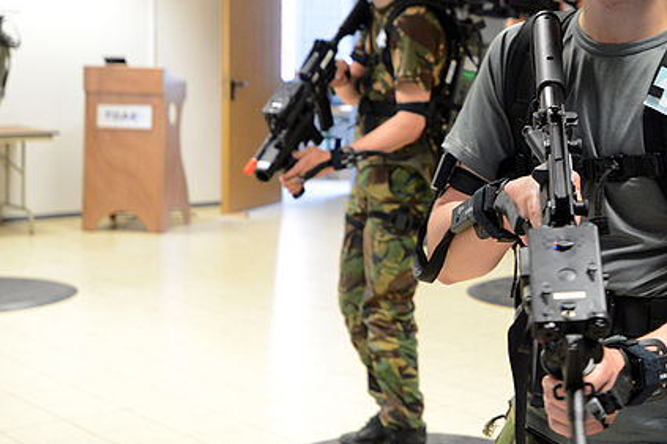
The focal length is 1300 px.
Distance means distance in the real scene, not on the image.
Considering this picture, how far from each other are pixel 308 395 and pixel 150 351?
1.17 meters

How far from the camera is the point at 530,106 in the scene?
73.2 inches

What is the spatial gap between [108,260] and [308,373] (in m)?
3.44

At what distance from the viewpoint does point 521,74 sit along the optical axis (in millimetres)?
1943

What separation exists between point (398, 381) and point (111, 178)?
21.6ft

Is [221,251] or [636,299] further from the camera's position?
[221,251]

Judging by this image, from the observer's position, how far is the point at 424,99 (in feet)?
13.4

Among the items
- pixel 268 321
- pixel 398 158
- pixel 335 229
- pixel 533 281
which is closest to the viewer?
pixel 533 281

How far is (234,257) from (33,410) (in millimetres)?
3919

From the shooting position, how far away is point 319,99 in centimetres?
430

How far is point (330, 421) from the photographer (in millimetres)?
5236

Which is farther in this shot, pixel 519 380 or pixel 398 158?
pixel 398 158

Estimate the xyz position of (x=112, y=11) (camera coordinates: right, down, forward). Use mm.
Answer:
(-1915, -1832, 11395)

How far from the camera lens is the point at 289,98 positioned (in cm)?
422

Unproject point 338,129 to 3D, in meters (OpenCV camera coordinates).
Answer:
(0.05, -0.99, 14.02)

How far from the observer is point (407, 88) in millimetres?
4083

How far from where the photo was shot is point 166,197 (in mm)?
10414

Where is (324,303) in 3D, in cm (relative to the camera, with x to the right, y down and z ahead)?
(-5, 48, 771)

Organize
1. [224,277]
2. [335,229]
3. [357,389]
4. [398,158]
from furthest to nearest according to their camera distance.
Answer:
[335,229] > [224,277] > [357,389] > [398,158]

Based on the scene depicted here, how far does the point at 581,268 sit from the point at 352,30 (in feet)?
9.80

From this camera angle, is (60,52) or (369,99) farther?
(60,52)

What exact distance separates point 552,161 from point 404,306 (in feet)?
8.70

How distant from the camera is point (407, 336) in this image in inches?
168
